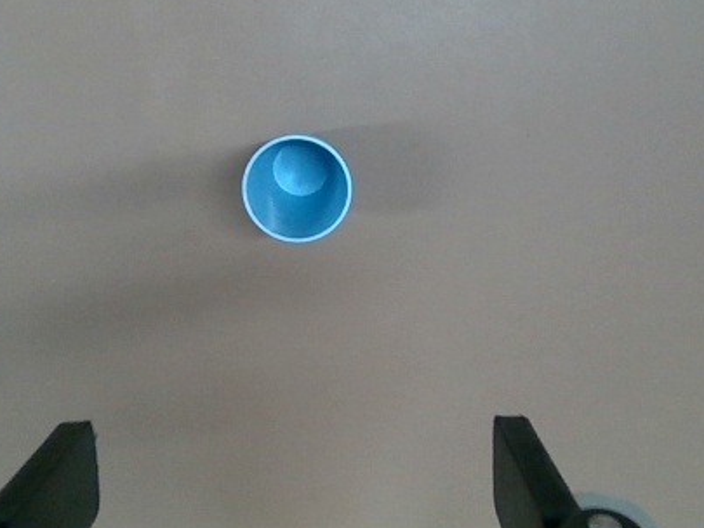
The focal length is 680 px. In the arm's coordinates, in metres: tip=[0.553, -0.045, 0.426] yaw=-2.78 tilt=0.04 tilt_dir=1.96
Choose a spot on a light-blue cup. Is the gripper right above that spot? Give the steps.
Light-blue cup: pixel (298, 186)
Where the gripper would land: (321, 179)
Error right in the image ≈ -0.021 m
Error up in the image ≈ -0.007 m
Image right, in the arm's axes = (cos(yaw), sin(yaw)) = (cos(-2.78), sin(-2.78)) = (-0.935, -0.354)
Image up, in the arm's axes = (-sin(yaw), cos(yaw)) = (0.354, -0.935)
Move = error right × image right + error up × image up = -0.021 × (-0.935, -0.354) + (-0.007) × (0.354, -0.935) = (0.017, 0.014) m
Target = tip + move = (0.553, -0.045) + (0.017, 0.014) = (0.570, -0.031) m
Distance to move = √(0.017² + 0.014²) = 0.022 m
Lined up (within 0.02 m)? 0.022 ≥ 0.02, so no
